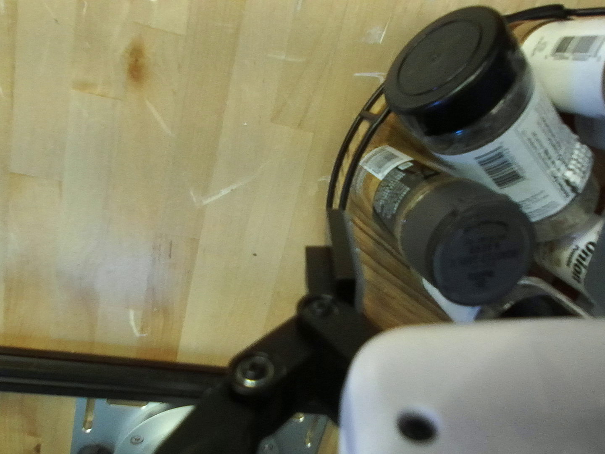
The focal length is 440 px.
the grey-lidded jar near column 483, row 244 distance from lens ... 16.8 centimetres.
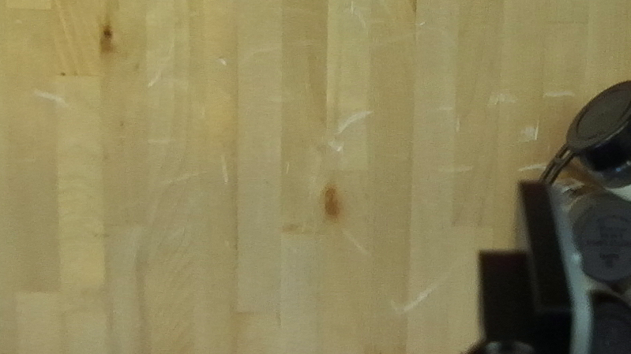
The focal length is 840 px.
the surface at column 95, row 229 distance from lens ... 57.1 centimetres.
